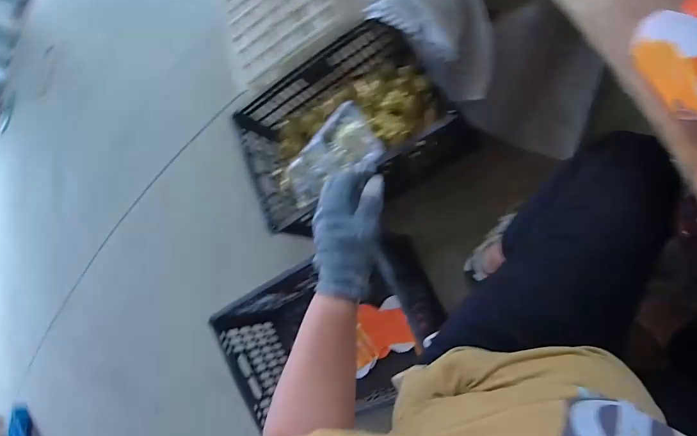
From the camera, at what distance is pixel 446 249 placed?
95.0 centimetres

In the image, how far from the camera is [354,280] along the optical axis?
387 millimetres

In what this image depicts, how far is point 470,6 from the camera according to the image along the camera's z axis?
2.449 feet

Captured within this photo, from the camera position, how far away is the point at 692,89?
10.33 inches

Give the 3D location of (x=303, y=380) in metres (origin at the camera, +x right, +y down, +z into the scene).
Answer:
(-0.053, 0.165, 0.383)

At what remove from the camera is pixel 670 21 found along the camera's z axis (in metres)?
0.279

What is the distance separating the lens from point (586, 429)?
194 millimetres

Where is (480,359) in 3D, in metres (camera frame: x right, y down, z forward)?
(0.134, 0.153, 0.385)

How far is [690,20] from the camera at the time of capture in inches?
10.38

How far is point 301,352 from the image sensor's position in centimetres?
39.4

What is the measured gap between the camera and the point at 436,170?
2.942ft

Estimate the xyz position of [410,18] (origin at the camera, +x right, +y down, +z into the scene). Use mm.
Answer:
(103, -380, 683)
